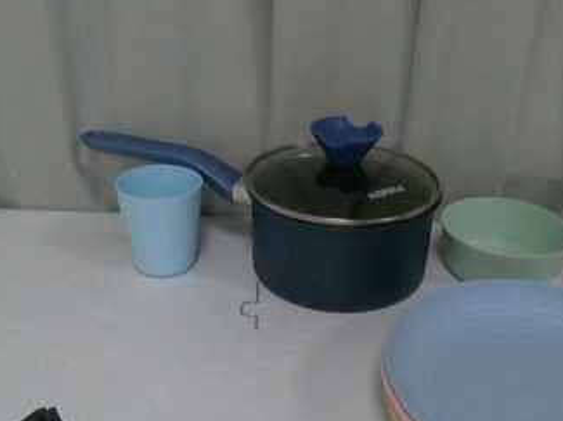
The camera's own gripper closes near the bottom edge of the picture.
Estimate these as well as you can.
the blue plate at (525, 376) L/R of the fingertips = right
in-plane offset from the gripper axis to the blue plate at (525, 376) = right: 17.6 cm, down: 24.4 cm
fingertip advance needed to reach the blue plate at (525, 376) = 31.3 cm
